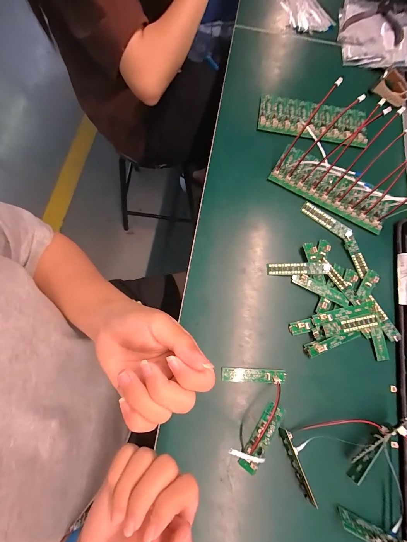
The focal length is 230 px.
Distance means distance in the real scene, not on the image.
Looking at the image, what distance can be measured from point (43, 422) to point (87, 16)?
0.530 meters

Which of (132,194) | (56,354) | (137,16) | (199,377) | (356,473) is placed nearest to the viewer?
(199,377)

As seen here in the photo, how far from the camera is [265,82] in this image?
50.6 cm

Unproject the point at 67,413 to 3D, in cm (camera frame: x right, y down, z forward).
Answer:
(-13.4, 14.2, 21.9)

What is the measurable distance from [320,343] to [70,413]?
308mm

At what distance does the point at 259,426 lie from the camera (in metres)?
0.283

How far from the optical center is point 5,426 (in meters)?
0.173

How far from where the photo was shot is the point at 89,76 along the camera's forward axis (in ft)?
1.568

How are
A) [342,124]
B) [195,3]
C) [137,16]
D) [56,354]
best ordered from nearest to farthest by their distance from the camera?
1. [56,354]
2. [137,16]
3. [195,3]
4. [342,124]

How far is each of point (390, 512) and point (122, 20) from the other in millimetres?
718

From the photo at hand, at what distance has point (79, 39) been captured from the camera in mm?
398

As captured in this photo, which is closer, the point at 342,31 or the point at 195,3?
the point at 195,3

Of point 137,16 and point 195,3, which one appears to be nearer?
point 137,16

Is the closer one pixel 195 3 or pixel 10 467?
pixel 10 467

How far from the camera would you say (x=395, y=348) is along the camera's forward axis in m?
0.321

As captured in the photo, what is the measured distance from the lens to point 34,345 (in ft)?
0.628

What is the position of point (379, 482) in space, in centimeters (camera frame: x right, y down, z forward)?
(21.1, 25.6, 26.5)

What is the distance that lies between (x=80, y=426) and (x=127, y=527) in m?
0.116

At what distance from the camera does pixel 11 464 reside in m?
0.172

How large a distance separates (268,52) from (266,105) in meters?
0.161

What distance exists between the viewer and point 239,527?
0.251 meters

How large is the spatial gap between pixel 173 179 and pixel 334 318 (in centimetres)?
111.7

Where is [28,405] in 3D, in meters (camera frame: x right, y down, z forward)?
(-0.144, 0.112, 0.183)
